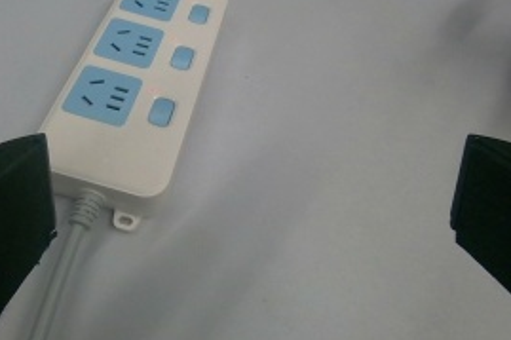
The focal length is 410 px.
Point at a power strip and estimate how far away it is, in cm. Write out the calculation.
Position in the image: (114, 124)
Endpoints: (71, 77), (190, 116)
Apparent size = √((190 - 71)² + (116 - 77)²) = 125 px
Actual size ≈ 7.0 cm
Depth = focal length · actual size / apparent size = 410 · 7.0 / 125 = 23.0 cm
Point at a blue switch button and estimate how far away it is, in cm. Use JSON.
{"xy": [162, 107], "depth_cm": 22.8}
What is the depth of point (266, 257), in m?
0.219
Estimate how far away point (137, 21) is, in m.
0.261
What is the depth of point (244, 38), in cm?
31.0
